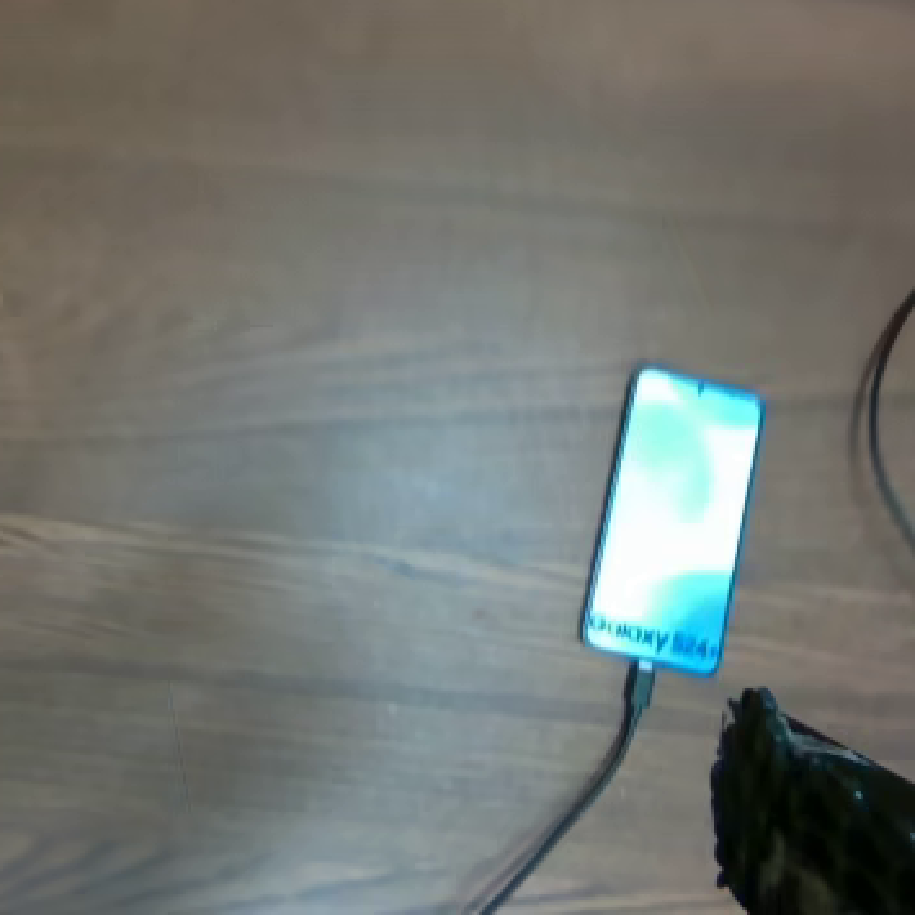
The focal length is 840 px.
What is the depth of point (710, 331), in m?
0.483
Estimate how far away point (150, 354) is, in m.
0.465
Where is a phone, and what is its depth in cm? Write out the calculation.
Position in the image: (689, 434)
Opposite edges: (647, 658), (704, 380)
Size in the image = √((704 - 647)² + (658 - 380)²) = 284 px
Physical size ≈ 15.7 cm
Depth = focal length × physical size / size in the image = 840 × 15.7 / 284 = 46.4 cm
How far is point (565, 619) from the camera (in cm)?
45.3
